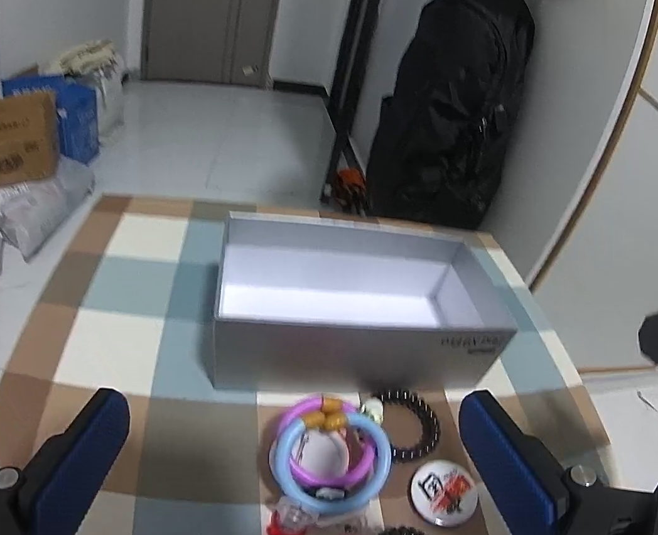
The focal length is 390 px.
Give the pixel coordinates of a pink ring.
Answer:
(293,415)

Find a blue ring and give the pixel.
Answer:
[282, 462]

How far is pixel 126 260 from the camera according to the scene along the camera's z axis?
0.276m

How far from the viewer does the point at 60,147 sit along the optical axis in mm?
997

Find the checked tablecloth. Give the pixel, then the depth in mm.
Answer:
[167,299], 258 mm

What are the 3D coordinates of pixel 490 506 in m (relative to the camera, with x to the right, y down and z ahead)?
(0.100, 0.139, 0.183)

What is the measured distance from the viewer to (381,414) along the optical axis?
0.212m

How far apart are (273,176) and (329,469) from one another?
1.295 metres

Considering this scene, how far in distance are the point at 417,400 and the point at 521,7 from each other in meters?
0.569

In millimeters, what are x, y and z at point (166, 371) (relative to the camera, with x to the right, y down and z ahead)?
(-97, 62, 212)

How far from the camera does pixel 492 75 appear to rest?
44.0cm

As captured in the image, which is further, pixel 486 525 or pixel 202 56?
pixel 202 56

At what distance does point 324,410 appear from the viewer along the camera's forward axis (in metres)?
0.186

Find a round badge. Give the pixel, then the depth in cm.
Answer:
[444,490], 18.6 cm

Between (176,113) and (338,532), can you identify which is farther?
(176,113)

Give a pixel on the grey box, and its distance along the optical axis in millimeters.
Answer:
(356,355), 207 millimeters

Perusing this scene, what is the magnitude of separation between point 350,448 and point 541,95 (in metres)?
0.542

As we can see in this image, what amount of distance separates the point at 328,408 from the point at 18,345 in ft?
0.666

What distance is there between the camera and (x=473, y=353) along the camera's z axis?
0.224 meters

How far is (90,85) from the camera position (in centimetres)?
108.3

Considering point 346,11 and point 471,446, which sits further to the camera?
point 346,11

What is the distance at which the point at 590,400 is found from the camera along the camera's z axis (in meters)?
0.264
